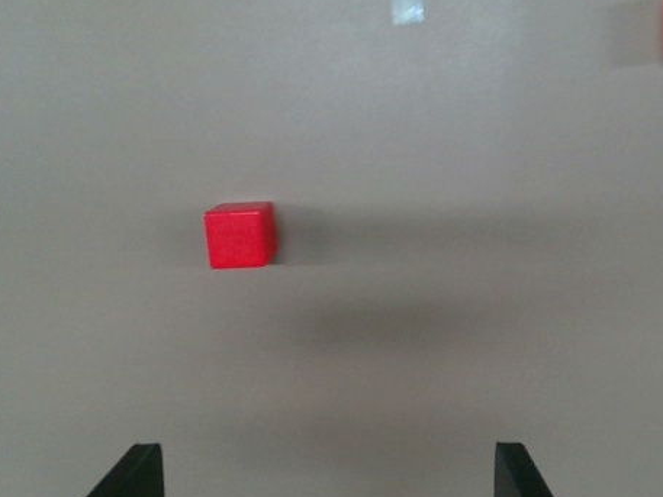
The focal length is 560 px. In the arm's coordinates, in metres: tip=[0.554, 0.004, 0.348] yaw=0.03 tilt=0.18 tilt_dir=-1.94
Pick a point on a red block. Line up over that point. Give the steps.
Red block: pixel (240, 229)
Where the gripper would land: (381, 214)
Offset right in the image ~ -0.115 m
Offset up in the image ~ -0.003 m
Image right, in the arm's axes = (cos(yaw), sin(yaw)) = (cos(0.03), sin(0.03)) = (1.000, 0.030)
Image up, in the arm's axes = (-sin(yaw), cos(yaw)) = (-0.030, 1.000)
Move = offset right * image right + offset up * image up = -0.115 * (1.000, 0.030) + (-0.003) * (-0.030, 1.000) = (-0.115, -0.006) m
Goal = tip + move = (0.554, 0.004) + (-0.115, -0.006) = (0.439, -0.002) m
Length of the move = sqrt((-0.115)**2 + (-0.006)**2) = 0.115 m
Lined up already (within 0.02 m)? 0.115 >= 0.02, so no
